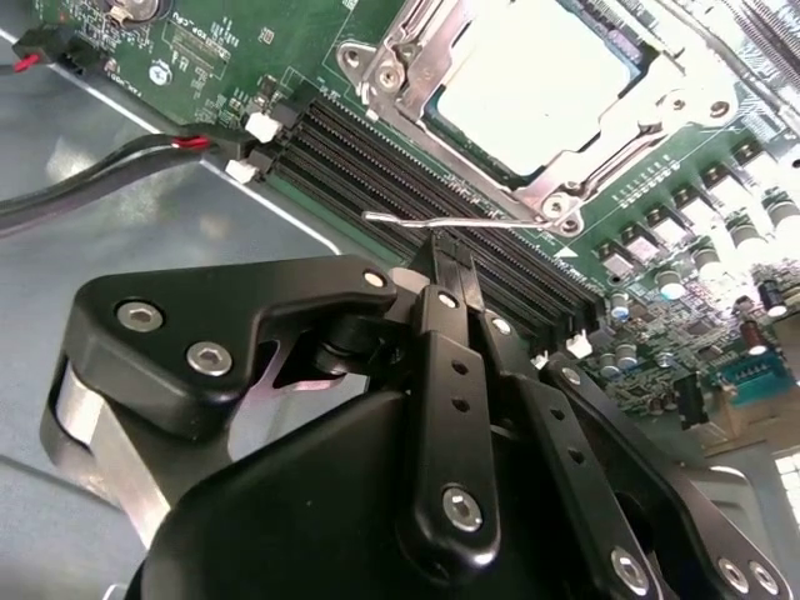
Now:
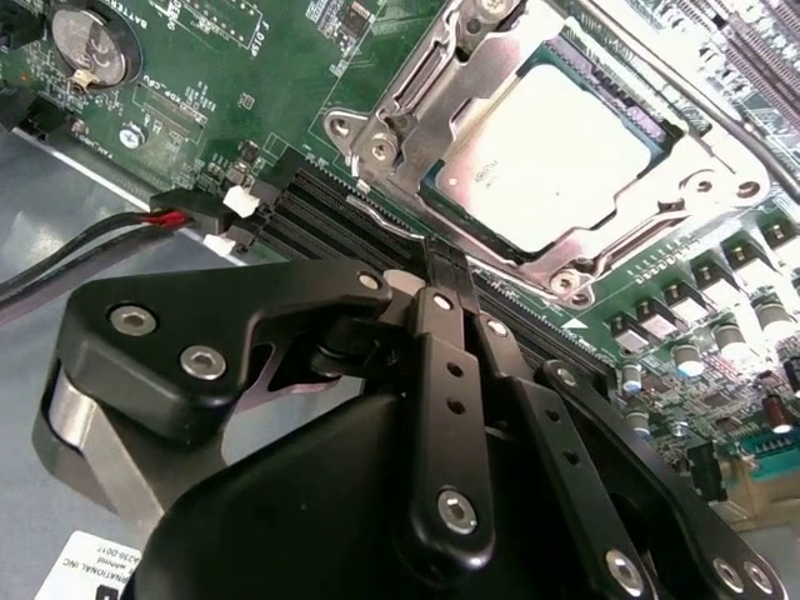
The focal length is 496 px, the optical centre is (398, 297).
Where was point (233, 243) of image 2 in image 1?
[252, 170]
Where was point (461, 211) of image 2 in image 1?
[461, 139]
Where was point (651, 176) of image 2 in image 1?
[631, 96]
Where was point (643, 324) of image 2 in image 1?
[628, 247]
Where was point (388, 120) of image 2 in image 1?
[395, 48]
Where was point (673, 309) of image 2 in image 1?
[655, 231]
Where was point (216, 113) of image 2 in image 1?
[239, 48]
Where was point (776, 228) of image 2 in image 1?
[746, 147]
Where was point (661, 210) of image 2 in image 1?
[642, 132]
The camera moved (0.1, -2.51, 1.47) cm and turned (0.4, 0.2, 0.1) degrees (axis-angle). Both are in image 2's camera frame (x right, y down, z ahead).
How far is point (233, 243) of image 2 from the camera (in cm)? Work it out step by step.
Same point in image 1: (252, 170)
Lens distortion: small
Without the rotation = (252, 170) rotated by (-0.4, -0.2, -0.1) degrees = (250, 174)
Parallax in y = 174 - 243 = -69 px
Pixels from centre = 174 - 297 = -123 px
Depth = (focal length × move down - pixels from centre × move ahead) / parallax = (496 × (-2.51) - (-123) × 1.47) / (-69) = (-1244.96 - (-180.81)) / (-69) = -1064.15 / (-69) = 15.4 cm
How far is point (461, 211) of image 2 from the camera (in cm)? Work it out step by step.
Same point in image 1: (461, 139)
Lens distortion: small
Without the rotation = (461, 139) rotated by (-0.4, -0.2, -0.1) degrees = (459, 143)
Parallax in y = 143 - 211 = -68 px
Pixels from centre = 143 - 297 = -154 px
Depth = (focal length × move down - pixels from centre × move ahead) / parallax = (496 × (-2.51) - (-154) × 1.47) / (-68) = (-1244.96 - (-226.38)) / (-68) = -1018.58 / (-68) = 15.0 cm
